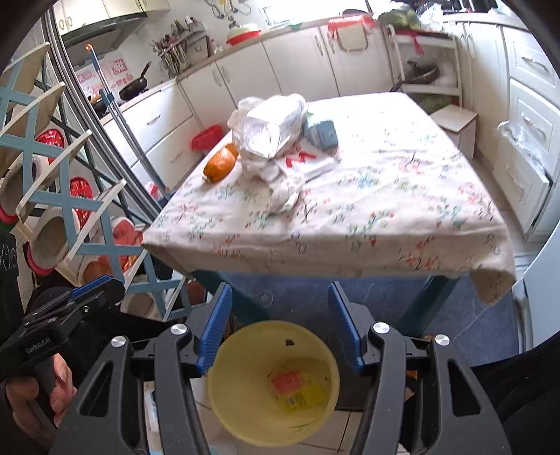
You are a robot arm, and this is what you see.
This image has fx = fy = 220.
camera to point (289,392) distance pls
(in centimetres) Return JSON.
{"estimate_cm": 42.2}

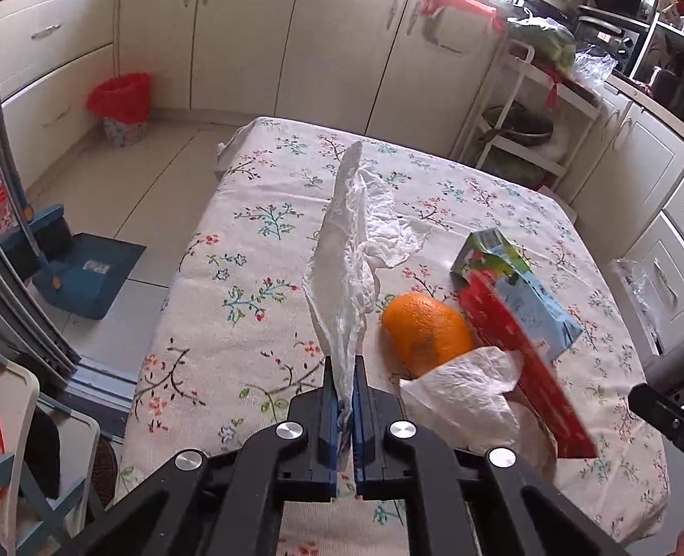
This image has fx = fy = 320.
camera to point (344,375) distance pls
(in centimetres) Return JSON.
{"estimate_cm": 9.6}

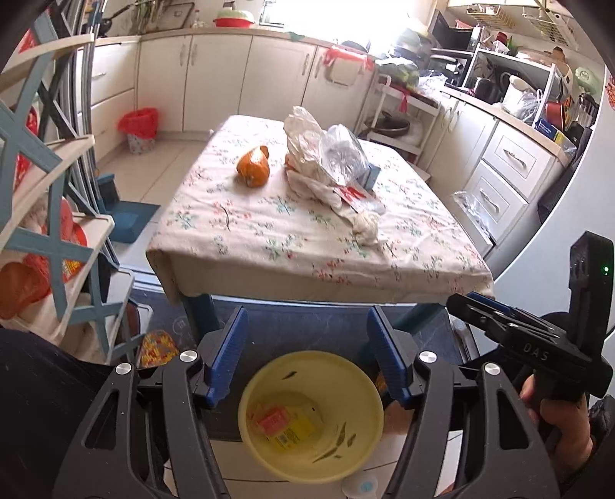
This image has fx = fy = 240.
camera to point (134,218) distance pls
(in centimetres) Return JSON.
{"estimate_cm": 68.7}

